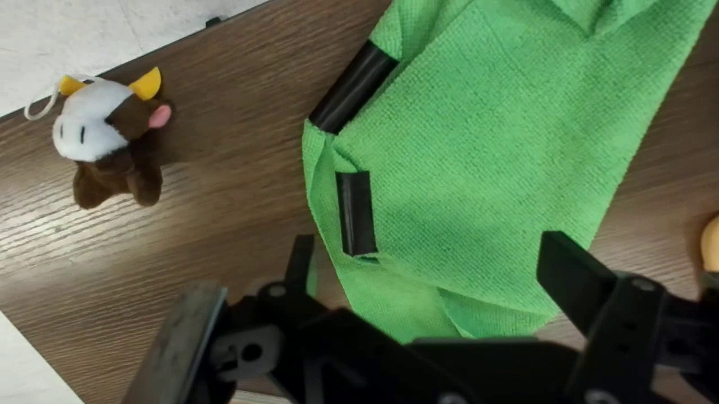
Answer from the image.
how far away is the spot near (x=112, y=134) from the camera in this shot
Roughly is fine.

0.20 meters

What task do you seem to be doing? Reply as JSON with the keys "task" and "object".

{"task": "handling or folding", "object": "green cloth"}

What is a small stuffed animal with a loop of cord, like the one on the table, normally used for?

Hanging as a decoration or playing with

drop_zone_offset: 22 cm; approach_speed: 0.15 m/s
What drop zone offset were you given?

22 cm

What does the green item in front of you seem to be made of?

It seems to be made of a soft, textured fabric, like microfiber or terry cloth.

